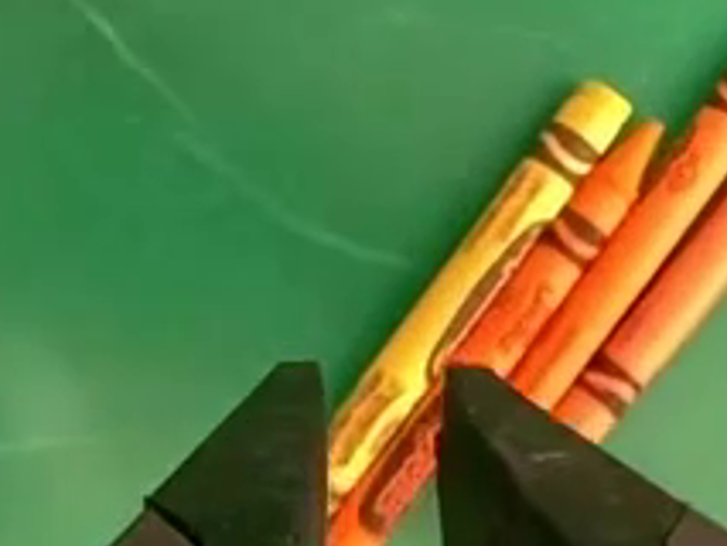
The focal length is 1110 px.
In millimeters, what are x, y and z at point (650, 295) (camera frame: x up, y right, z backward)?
(-3, 42, -168)

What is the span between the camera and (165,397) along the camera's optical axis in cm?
16.1

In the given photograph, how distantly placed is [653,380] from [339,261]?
0.172ft

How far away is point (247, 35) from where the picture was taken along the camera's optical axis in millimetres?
156

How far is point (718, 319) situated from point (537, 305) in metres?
0.031

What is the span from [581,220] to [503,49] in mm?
27

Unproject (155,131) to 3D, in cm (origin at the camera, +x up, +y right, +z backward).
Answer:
(2.0, -3.0, -15.5)

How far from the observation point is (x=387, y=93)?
6.31 inches

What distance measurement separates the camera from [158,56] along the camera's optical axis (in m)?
0.154

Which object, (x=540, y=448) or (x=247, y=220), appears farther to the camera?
(x=247, y=220)

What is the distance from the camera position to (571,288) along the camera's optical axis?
16.6 cm

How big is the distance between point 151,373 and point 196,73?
4.4cm

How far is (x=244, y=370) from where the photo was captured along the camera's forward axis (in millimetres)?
163

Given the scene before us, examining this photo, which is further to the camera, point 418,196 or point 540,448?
point 418,196

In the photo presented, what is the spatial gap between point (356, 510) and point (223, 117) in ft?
0.197

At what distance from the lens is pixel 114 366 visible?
0.523 ft

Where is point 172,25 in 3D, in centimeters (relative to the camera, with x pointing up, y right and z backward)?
(3.5, -2.7, -15.4)

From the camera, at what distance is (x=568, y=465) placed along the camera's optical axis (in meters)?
0.085

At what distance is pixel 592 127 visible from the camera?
6.38 inches

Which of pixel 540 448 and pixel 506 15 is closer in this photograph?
pixel 540 448
